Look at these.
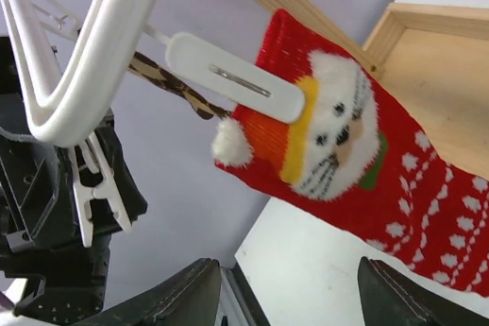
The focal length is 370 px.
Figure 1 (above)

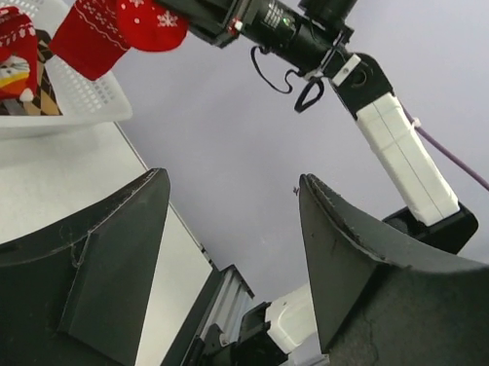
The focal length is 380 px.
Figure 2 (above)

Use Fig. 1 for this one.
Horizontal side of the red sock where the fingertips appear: left
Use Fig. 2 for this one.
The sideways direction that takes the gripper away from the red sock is right.
